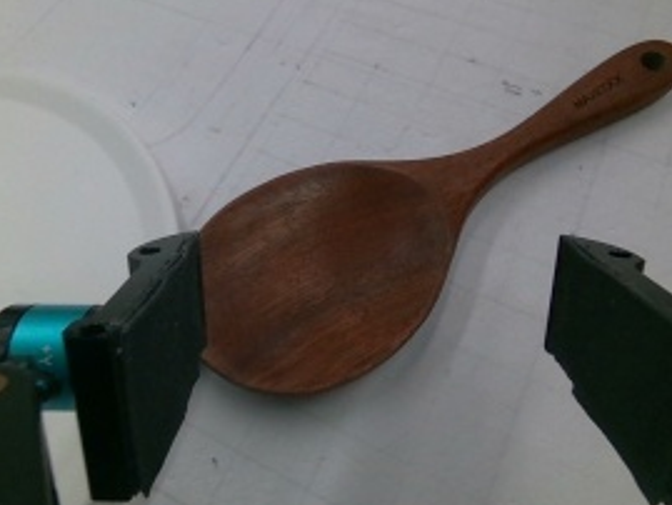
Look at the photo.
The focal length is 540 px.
Question: How far apart, point to point, are the surface at (355, 281) and the surface at (136, 168)? A rough figure will do.
Answer: Roughly 9 cm.

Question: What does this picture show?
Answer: A brown wooden spoon lies on a pale, marked surface between two dark gripper fingers, with part of a round white object at the left.

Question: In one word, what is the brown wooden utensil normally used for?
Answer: Serving

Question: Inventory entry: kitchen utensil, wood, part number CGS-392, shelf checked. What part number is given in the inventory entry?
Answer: CGS-392

Question: Estimate the distance between the camera and the surface at (543, 156). A rough figure will do.
Answer: Roughly 20 cm.

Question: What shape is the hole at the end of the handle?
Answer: Round

Question: How distant is the surface at (343, 251) from the surface at (378, 301)? A rough figure will do.
Answer: Roughly 2 cm.

